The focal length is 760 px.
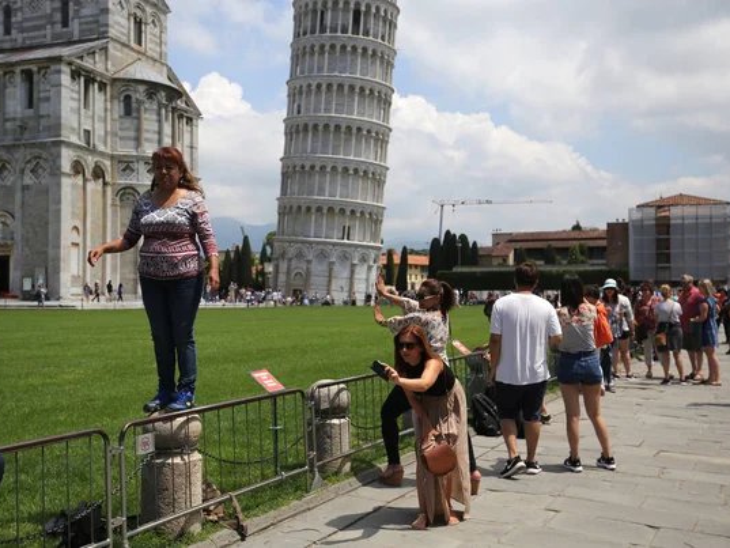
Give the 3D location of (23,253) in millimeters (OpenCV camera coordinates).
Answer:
(-22115, -1321, 49122)

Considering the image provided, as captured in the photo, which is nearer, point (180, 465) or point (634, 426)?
point (180, 465)

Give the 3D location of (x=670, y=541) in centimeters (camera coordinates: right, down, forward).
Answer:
(225, 197, 555)

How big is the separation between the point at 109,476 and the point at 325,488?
7.97 ft

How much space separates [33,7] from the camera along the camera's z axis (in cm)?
5482

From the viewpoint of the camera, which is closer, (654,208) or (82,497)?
(82,497)

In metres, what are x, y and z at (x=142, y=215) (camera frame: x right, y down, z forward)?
(-1.69, -0.44, 5.74)

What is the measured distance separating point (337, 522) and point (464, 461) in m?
1.12

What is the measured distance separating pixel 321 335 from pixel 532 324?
18.1 meters

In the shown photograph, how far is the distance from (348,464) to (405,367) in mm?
2132

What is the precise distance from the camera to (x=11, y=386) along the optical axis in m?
12.1

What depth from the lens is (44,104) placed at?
159 feet

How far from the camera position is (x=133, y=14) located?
182ft

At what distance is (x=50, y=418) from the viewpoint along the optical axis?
31.9ft

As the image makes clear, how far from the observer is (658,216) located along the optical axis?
55942 mm

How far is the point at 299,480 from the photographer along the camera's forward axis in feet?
23.4

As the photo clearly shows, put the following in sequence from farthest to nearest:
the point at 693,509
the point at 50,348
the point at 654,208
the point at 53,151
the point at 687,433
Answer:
the point at 654,208 > the point at 53,151 > the point at 50,348 > the point at 687,433 > the point at 693,509

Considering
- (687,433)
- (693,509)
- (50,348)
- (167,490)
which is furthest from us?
(50,348)

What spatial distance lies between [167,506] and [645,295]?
13.7 m

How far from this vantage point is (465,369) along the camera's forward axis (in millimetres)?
10684

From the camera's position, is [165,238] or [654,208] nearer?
[165,238]

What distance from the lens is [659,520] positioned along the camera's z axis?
240 inches

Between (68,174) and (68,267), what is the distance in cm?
587
